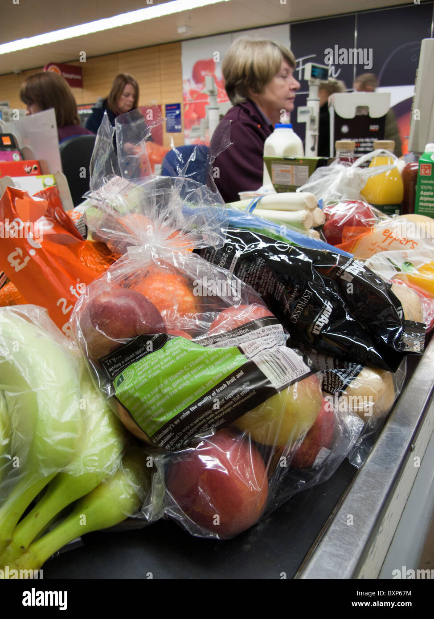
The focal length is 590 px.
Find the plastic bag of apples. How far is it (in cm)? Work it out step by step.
Pixel: (198, 363)
Edge pixels: (114, 180), (267, 509)
Apparent span = √((267 − 114)² + (509 − 180)²) = 363 px
Physical span ≈ 34.6 cm
Distance from the camera = focal length × physical span / apparent span = 590 × 34.6 / 363 = 56.2 cm
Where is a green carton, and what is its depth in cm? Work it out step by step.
Pixel: (292, 171)
Edge pixels: (270, 176), (332, 160)
Apparent span = √((332 − 270)² + (176 − 160)²) = 64 px
Physical span ≈ 12.6 cm
Distance from the camera = focal length × physical span / apparent span = 590 × 12.6 / 64 = 116.2 cm
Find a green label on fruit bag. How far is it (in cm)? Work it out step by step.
Pixel: (198, 379)
Edge pixels: (111, 393), (303, 360)
Apparent span = √((303 − 111)² + (393 − 360)²) = 195 px
Physical span ≈ 17.7 cm
Distance from the camera = focal length × physical span / apparent span = 590 × 17.7 / 195 = 53.6 cm
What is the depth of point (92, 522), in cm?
52.8
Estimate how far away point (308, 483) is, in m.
0.58
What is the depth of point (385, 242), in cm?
91.2
